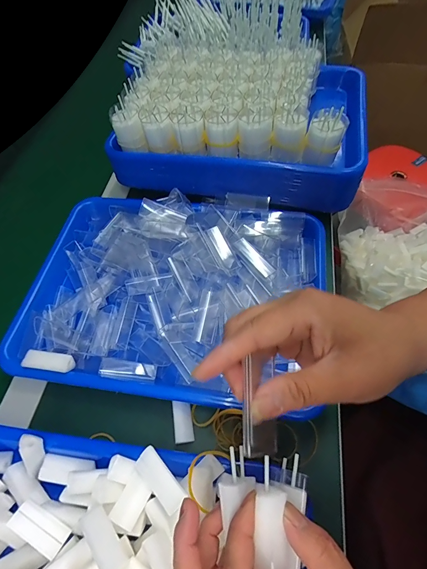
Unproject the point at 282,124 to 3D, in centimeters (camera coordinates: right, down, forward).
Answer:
(7.8, -18.3, 35.7)

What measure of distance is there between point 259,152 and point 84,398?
0.34 m

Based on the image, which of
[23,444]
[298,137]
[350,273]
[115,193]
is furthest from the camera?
[350,273]

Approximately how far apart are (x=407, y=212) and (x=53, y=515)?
0.99 metres

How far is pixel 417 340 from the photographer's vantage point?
192 mm

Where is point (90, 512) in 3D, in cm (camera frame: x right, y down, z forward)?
(-9.0, 16.7, 23.0)

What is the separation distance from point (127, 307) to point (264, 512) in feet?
0.79

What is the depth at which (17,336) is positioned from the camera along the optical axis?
0.34 metres

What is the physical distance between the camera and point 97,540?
217 millimetres

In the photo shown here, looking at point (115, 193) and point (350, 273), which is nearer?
point (115, 193)

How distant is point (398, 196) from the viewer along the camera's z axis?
81.0cm

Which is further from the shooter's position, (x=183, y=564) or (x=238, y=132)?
(x=238, y=132)

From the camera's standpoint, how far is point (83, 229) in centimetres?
41.7

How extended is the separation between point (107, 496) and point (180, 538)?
98 millimetres

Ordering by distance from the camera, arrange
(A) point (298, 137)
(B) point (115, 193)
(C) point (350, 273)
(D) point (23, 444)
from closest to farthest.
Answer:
1. (D) point (23, 444)
2. (A) point (298, 137)
3. (B) point (115, 193)
4. (C) point (350, 273)

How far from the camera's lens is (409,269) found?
0.80 metres

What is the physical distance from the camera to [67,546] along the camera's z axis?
0.24m

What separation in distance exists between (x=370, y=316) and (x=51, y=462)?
288 millimetres

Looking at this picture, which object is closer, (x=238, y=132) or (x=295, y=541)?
(x=295, y=541)

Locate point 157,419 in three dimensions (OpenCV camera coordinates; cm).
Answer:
(-5.5, 13.2, 30.7)

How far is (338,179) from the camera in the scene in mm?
366

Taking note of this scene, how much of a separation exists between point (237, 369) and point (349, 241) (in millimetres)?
788

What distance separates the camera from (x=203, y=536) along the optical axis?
19.2cm
